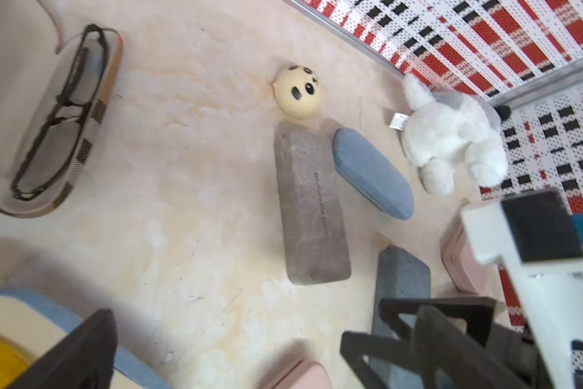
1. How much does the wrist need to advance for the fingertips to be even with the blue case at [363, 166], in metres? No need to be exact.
0.29 m along the approach axis.
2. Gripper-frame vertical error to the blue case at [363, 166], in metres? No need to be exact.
Go 0.11 m down.
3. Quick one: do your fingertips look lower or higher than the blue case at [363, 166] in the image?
The fingertips are lower in the image.
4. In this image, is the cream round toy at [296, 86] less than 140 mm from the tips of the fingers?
No.
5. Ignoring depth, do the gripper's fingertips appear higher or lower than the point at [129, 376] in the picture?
The gripper's fingertips are higher in the picture.
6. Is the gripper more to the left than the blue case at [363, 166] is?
Yes.
